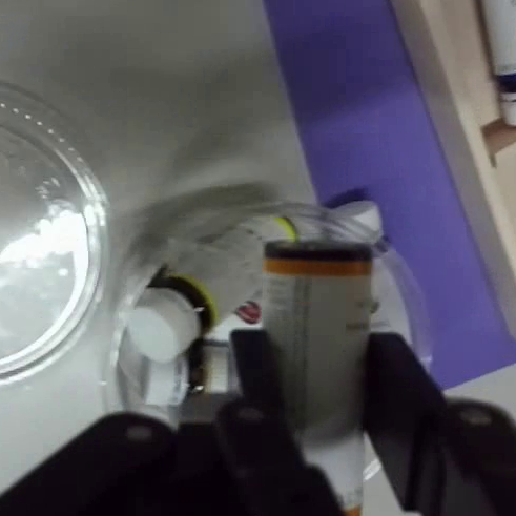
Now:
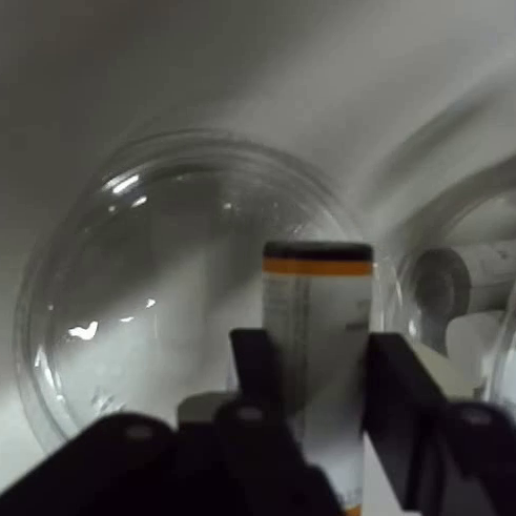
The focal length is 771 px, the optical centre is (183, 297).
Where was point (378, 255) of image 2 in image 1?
[112, 234]
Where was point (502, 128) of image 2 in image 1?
[241, 160]
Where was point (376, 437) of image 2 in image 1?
on the gripper
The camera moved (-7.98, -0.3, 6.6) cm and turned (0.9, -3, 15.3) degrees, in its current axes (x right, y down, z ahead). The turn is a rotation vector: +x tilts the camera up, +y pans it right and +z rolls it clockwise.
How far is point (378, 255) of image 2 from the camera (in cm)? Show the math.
Match in image 1: (112, 234)
Lens distortion: small
With the camera's turn undone = (112, 234) rotated by (-0.9, 3, -15.3) degrees = (140, 262)
Shift in x = 140 − 378 = -238 px
Pixels from centre = 140 − 183 = -43 px
Depth = (focal length × move right − pixels from centre × move ahead) ÷ shift = (771 × (-7.98) − (-43) × 6.6) ÷ (-238) = (-6152.58 − (-283.8)) ÷ (-238) = -5868.78 ÷ (-238) = 24.7 cm
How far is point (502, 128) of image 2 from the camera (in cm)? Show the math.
Match in image 1: (241, 160)
Lens distortion: small
With the camera's turn undone = (241, 160) rotated by (-0.9, 3, -15.3) degrees = (244, 156)
Shift in x = 244 − 502 = -258 px
Pixels from centre = 244 − 183 = 61 px
Depth = (focal length × move right − pixels from centre × move ahead) ÷ shift = (771 × (-7.98) − 61 × 6.6) ÷ (-258) = (-6152.58 − 402.6) ÷ (-258) = -6555.18 ÷ (-258) = 25.4 cm
